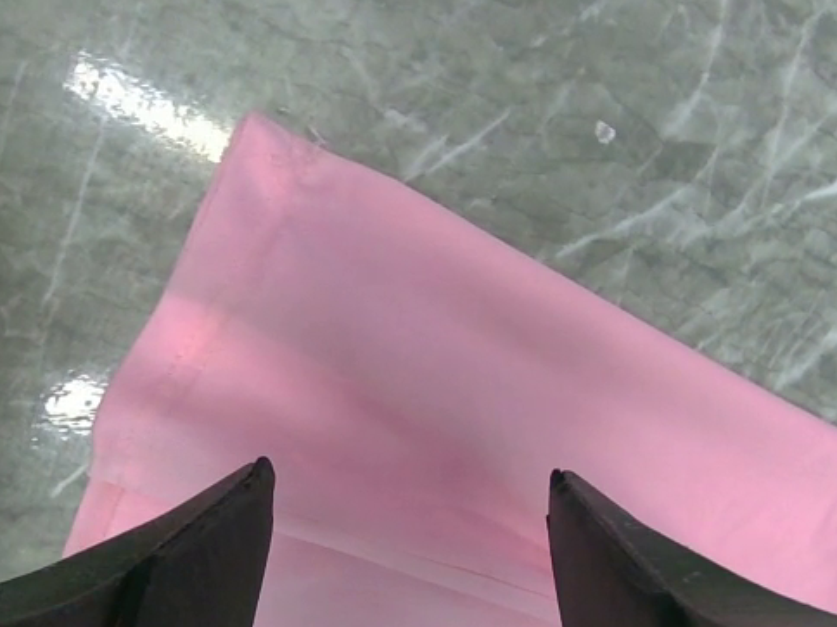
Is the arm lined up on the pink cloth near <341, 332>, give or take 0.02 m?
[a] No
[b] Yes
a
